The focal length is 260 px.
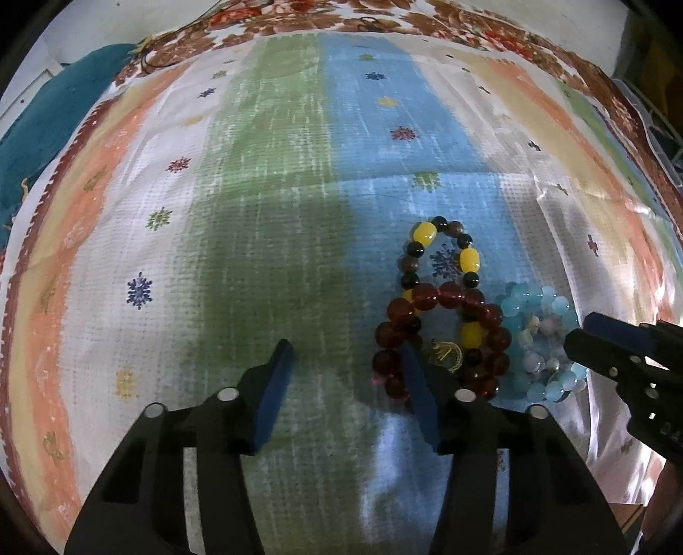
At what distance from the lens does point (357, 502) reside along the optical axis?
89mm

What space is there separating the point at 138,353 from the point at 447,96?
341mm

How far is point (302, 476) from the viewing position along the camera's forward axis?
93 millimetres

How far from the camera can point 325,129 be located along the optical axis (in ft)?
0.593

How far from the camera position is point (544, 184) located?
164 mm

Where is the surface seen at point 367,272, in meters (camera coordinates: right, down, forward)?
(0.011, -0.005, 0.137)

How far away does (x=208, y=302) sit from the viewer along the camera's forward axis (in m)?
0.127

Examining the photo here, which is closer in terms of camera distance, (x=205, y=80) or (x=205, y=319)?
(x=205, y=319)

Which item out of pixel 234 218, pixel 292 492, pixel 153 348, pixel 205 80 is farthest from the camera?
pixel 205 80

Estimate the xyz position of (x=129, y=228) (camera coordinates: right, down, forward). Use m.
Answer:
(-0.160, -0.039, 0.142)

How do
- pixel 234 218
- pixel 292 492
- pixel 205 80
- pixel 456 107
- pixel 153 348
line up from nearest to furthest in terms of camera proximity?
pixel 292 492
pixel 153 348
pixel 234 218
pixel 456 107
pixel 205 80

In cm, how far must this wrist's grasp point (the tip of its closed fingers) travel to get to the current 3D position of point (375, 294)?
3.2

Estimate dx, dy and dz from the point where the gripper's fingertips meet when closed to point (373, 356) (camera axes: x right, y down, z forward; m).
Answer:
(0.013, 0.000, -0.011)

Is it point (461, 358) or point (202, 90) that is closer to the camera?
point (461, 358)

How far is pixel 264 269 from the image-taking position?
0.446 ft

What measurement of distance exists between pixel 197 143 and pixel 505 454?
1.008ft

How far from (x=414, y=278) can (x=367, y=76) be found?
238 millimetres

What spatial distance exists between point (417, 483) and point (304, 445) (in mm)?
57

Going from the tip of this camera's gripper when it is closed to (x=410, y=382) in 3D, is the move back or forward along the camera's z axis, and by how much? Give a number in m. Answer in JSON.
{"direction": "back", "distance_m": 0.034}

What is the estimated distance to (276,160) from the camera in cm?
16.7

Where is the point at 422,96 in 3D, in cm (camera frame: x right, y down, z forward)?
(7.7, -18.6, 20.7)

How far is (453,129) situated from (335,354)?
0.671 ft

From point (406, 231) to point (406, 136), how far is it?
91 mm

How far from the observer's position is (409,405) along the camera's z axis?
4.36 inches

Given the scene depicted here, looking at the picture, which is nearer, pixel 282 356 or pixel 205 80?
pixel 282 356

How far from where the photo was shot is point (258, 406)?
71 mm

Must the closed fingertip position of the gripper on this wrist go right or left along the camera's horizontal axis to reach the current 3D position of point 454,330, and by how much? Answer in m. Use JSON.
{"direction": "right", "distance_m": 0.056}
